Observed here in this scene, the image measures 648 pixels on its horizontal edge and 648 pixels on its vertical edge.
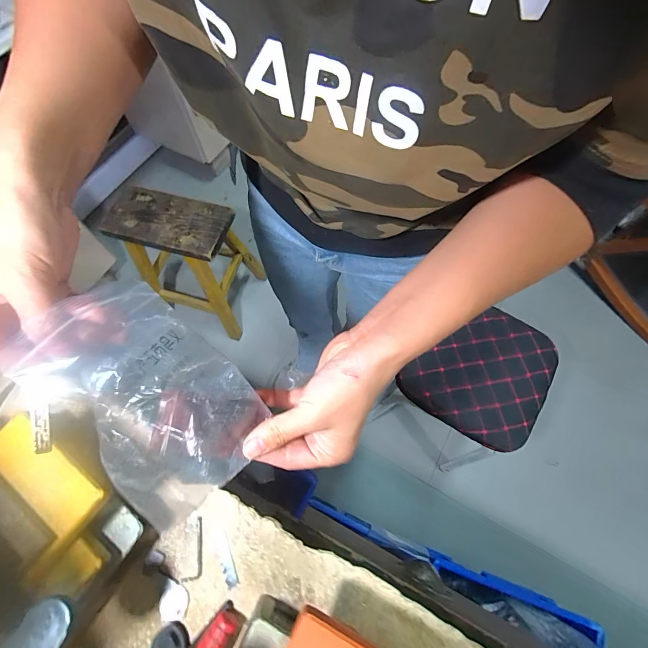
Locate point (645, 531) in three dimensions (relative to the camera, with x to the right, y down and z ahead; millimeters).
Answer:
(1139, 733, 1190)

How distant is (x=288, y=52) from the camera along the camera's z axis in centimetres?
17.4

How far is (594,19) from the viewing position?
126 millimetres

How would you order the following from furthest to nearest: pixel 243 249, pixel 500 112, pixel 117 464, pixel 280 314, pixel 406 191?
pixel 280 314 → pixel 243 249 → pixel 406 191 → pixel 117 464 → pixel 500 112

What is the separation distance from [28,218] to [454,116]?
0.756ft

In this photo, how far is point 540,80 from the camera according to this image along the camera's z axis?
0.148m

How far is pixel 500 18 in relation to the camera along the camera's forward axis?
0.133 m

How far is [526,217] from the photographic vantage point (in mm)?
226

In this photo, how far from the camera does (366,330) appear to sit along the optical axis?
229mm

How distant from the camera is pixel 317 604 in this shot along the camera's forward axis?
0.978 ft

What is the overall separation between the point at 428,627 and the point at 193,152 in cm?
156.4

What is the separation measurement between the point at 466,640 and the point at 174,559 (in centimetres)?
26.8

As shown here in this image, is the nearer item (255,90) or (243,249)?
(255,90)

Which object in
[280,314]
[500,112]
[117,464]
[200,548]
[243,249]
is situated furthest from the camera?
[280,314]

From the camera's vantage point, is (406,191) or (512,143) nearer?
(512,143)

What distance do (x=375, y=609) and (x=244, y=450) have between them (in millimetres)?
210

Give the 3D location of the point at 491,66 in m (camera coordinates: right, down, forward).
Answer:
(0.075, -0.115, 0.150)

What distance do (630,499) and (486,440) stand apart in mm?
1057

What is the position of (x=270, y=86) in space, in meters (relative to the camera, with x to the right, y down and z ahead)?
(-0.029, -0.127, 0.180)

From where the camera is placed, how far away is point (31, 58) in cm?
19.7

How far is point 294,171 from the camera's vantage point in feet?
0.802

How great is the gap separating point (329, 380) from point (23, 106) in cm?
23.5

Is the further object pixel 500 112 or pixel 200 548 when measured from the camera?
pixel 200 548
